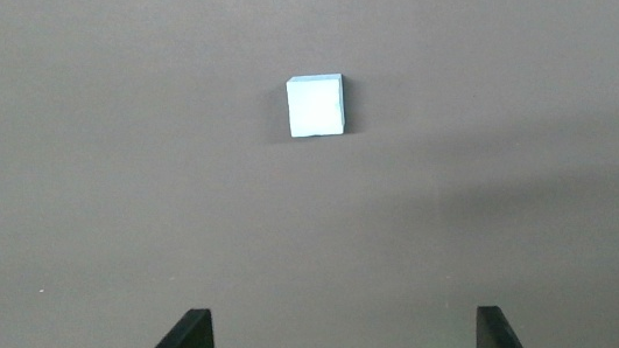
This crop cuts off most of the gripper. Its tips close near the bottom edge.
The blue block: lateral and vertical shift needed to align the TCP?
[A] left by 0.056 m and down by 0.110 m [B] right by 0.056 m and up by 0.110 m [C] left by 0.056 m and up by 0.110 m [D] right by 0.056 m and down by 0.110 m
[C]
With 0.85 m more along my pointing direction, would I still be short of the blue block?
[A] No [B] Yes
[A]
